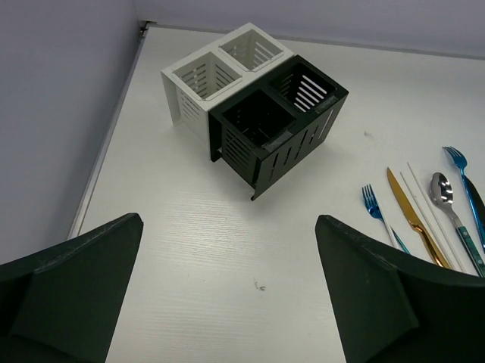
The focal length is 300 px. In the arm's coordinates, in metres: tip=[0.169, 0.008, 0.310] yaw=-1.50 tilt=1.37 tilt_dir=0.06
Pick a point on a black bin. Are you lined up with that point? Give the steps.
Black bin: pixel (271, 124)
Where the gripper would land, going straight down: (224, 299)
Offset right in the picture ≈ 0.067 m
Offset up in the picture ≈ 0.250 m
Picture right, in the arm's axes = (cos(yaw), sin(yaw)) = (cos(-1.50), sin(-1.50)) = (0.071, -0.997)
Picture up, in the arm's axes = (-sin(yaw), cos(yaw)) = (0.997, 0.071)
Move = offset right × picture right + offset up × picture up = 0.067 × (0.071, -0.997) + 0.250 × (0.997, 0.071) = (0.254, -0.049) m
Goal = tip + move = (0.169, 0.008) + (0.254, -0.049) = (0.423, -0.041) m
Length of the move = √(0.254² + (-0.049)²) = 0.259 m
Lined up (within 0.02 m)? 0.259 ≥ 0.02, so no
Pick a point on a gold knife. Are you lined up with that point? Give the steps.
Gold knife: pixel (414, 222)
Where the gripper would land, going straight down: (224, 299)
Offset right in the picture ≈ 0.309 m
Offset up in the picture ≈ 0.120 m
Picture right, in the arm's axes = (cos(yaw), sin(yaw)) = (cos(-1.50), sin(-1.50)) = (0.071, -0.997)
Picture up, in the arm's axes = (-sin(yaw), cos(yaw)) = (0.997, 0.071)
Move = offset right × picture right + offset up × picture up = 0.309 × (0.071, -0.997) + 0.120 × (0.997, 0.071) = (0.142, -0.300) m
Goal = tip + move = (0.169, 0.008) + (0.142, -0.300) = (0.311, -0.292) m
Length of the move = √(0.142² + (-0.300)²) = 0.332 m
Lined up (within 0.02 m)? 0.332 ≥ 0.02, so no
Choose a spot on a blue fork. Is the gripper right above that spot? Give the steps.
Blue fork: pixel (367, 193)
Where the gripper would land, going straight down: (224, 299)
Offset right in the picture ≈ 0.239 m
Offset up in the picture ≈ 0.171 m
Picture right, in the arm's axes = (cos(yaw), sin(yaw)) = (cos(-1.50), sin(-1.50)) = (0.071, -0.997)
Picture up, in the arm's axes = (-sin(yaw), cos(yaw)) = (0.997, 0.071)
Move = offset right × picture right + offset up × picture up = 0.239 × (0.071, -0.997) + 0.171 × (0.997, 0.071) = (0.187, -0.226) m
Goal = tip + move = (0.169, 0.008) + (0.187, -0.226) = (0.356, -0.218) m
Length of the move = √(0.187² + (-0.226)²) = 0.293 m
Lined up (within 0.02 m)? 0.293 ≥ 0.02, so no
